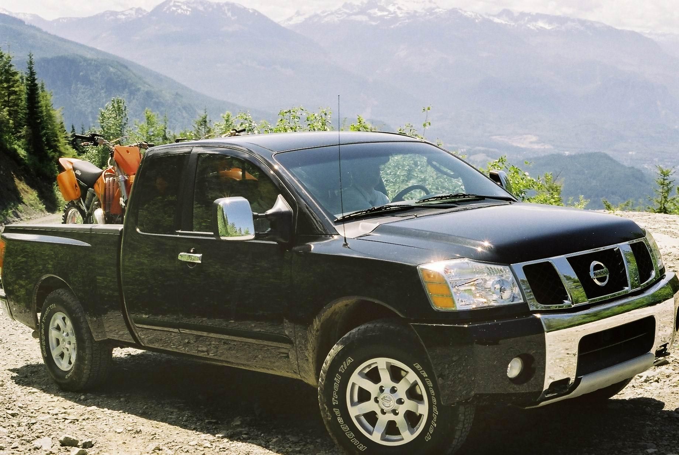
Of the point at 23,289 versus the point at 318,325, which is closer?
the point at 318,325

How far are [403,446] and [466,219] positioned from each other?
4.16ft

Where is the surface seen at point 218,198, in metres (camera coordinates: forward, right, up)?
(4.85, -0.74, 0.18)

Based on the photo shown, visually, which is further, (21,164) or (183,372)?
(21,164)

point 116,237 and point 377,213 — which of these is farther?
point 116,237

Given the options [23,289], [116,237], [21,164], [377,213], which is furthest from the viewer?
[21,164]

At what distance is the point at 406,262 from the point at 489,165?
9.57m

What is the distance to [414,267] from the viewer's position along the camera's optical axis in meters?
3.84

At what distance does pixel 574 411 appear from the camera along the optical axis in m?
5.05

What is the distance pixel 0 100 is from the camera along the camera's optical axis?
73875 mm

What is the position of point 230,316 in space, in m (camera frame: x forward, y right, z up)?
(4.82, -0.67, -0.55)

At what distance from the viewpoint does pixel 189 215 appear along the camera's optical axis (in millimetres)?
5180

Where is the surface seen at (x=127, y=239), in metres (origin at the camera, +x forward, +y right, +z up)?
(5.53, -1.49, -0.08)

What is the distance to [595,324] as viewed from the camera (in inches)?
152

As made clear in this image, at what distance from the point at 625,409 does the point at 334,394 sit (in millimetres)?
2115

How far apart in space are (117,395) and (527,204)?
11.5 feet

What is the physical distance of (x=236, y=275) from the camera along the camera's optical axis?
15.6 ft

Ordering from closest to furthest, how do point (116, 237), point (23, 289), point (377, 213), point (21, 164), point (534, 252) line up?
point (534, 252) → point (377, 213) → point (116, 237) → point (23, 289) → point (21, 164)

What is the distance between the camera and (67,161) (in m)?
10.8

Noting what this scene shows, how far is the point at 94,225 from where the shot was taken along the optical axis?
592 cm

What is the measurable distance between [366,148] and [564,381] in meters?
2.16

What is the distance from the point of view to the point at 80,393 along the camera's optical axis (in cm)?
628

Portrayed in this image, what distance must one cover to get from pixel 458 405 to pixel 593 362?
0.76 metres
